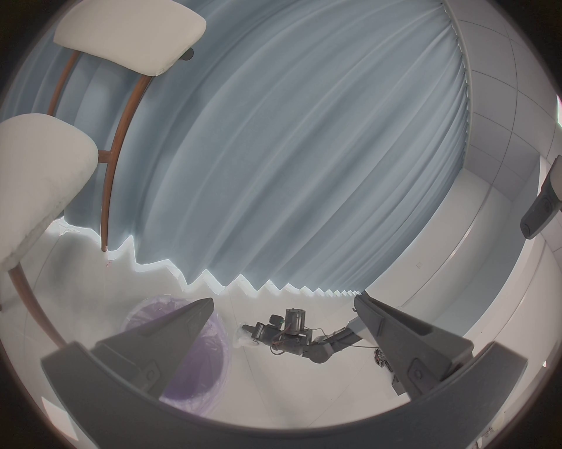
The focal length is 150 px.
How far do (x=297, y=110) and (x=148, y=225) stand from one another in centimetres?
56.1

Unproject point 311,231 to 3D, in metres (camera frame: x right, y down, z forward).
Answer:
(0.138, 0.028, 0.684)

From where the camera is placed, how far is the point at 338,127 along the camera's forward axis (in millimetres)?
456

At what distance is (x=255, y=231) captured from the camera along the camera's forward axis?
58.1 centimetres

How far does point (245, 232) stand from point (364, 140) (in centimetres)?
65.6

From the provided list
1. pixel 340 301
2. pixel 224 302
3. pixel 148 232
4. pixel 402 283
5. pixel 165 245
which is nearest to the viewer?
pixel 148 232

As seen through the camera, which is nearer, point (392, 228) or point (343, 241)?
point (343, 241)

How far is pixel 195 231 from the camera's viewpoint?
1.628 ft

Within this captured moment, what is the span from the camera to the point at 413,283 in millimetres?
1605

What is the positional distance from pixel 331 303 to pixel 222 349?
1259 mm

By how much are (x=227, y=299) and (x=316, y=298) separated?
814mm

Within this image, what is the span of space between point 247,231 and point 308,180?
0.300 meters

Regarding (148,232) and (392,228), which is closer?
(148,232)

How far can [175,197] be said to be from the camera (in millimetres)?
397

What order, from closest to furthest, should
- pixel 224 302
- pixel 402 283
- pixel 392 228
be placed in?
pixel 224 302 → pixel 392 228 → pixel 402 283

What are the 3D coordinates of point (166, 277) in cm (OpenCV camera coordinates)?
(-47.9, 22.0, 51.8)

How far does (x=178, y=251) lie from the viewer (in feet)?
1.771

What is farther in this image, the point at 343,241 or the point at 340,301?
the point at 340,301

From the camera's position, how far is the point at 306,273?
990mm

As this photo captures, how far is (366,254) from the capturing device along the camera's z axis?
3.954ft

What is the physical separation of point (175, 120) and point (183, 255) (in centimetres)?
48.2

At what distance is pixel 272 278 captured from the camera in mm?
926

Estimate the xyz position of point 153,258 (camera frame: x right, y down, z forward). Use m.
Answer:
(-0.510, 0.132, 0.488)
